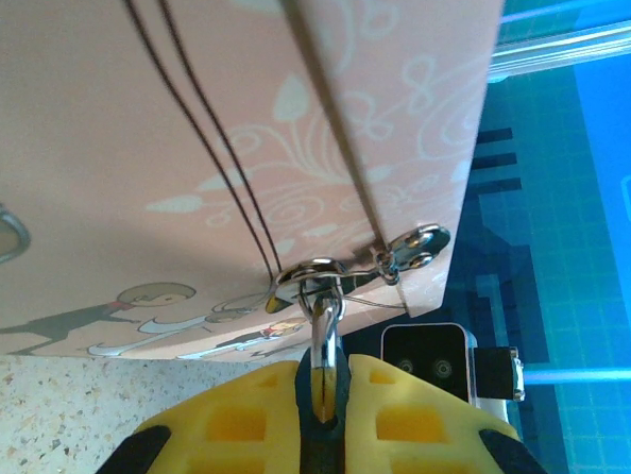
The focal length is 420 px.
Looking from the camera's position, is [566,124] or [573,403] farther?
[566,124]

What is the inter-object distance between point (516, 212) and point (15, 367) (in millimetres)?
666

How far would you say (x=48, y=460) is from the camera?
0.131 metres

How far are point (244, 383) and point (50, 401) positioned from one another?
0.314ft

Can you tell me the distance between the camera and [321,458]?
0.204 feet

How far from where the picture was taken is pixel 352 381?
7.9 cm

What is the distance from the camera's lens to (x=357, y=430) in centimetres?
6.3

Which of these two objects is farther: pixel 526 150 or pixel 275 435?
pixel 526 150

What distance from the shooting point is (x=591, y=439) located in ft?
1.863

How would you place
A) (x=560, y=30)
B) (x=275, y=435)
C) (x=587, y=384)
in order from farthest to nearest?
(x=560, y=30), (x=587, y=384), (x=275, y=435)

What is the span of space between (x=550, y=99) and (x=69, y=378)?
0.753 meters

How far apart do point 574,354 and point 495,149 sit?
0.332m

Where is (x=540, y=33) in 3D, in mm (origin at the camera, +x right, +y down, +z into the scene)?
(356, -322, 642)

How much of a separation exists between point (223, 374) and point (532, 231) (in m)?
0.557

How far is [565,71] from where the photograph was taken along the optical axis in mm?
666

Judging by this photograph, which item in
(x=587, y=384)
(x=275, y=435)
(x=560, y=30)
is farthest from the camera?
(x=560, y=30)

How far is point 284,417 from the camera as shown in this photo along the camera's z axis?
0.067m

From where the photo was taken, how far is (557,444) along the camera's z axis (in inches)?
22.69

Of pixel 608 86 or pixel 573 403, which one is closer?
pixel 573 403

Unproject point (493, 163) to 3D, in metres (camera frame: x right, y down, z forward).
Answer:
(0.290, -0.120, 0.669)

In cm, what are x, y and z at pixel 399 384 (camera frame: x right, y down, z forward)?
(1.6, 2.7, 7.7)

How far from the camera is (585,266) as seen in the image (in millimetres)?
608

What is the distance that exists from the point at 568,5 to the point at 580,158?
0.736 ft
